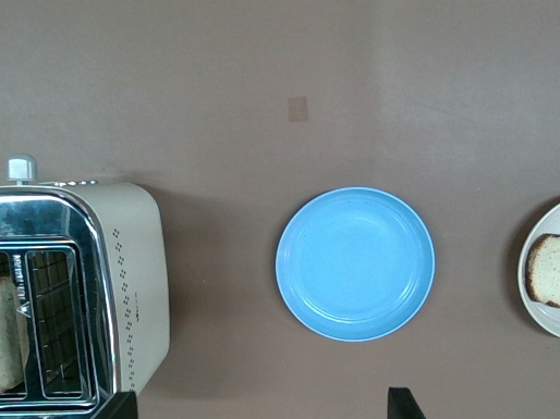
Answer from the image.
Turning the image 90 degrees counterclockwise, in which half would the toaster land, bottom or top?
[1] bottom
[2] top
1

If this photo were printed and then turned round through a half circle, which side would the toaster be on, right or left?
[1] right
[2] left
1

